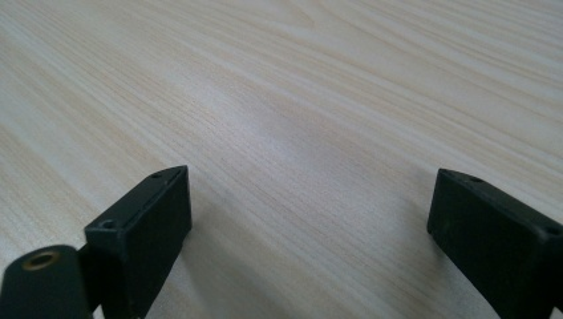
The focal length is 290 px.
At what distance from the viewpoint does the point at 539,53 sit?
0.467 ft

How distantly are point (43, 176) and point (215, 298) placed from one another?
0.08 meters

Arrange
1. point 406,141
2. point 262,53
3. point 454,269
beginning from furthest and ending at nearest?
point 262,53 > point 406,141 > point 454,269

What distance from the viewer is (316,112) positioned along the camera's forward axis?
0.13 metres

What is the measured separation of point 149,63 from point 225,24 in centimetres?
4.5

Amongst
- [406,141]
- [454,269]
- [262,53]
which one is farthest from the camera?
[262,53]

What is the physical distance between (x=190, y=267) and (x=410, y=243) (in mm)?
75

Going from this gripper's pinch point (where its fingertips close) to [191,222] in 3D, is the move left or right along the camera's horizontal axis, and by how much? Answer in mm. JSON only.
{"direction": "left", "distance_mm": 41}

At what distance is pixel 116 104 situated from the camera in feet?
0.42

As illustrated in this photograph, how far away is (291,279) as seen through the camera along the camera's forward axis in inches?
3.70

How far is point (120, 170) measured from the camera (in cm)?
11.3

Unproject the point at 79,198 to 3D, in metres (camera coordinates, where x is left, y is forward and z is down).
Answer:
(0.076, 0.107, 0.015)

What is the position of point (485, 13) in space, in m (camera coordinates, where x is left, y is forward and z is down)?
(-0.112, 0.157, -0.080)

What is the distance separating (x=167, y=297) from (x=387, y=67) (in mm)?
133

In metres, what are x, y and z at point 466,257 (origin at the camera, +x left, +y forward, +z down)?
(-0.047, 0.072, 0.025)

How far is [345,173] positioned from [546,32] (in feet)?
0.46

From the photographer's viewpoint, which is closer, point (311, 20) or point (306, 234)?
point (306, 234)

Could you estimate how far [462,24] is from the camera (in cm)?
15.4

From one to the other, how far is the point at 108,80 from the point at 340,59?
111 mm

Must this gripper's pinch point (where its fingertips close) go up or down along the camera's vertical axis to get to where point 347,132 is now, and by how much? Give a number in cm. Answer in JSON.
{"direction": "up", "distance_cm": 1.8}

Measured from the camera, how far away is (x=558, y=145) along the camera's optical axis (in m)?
0.12

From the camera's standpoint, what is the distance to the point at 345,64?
0.457ft

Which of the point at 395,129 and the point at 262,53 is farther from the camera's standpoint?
the point at 262,53

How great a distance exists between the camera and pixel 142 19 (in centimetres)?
15.6

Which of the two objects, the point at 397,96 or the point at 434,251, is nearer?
the point at 434,251

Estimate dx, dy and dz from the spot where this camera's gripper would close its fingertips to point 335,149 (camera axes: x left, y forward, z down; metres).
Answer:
(-0.013, 0.005, -0.010)

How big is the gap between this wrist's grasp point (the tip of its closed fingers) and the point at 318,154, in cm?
1.1
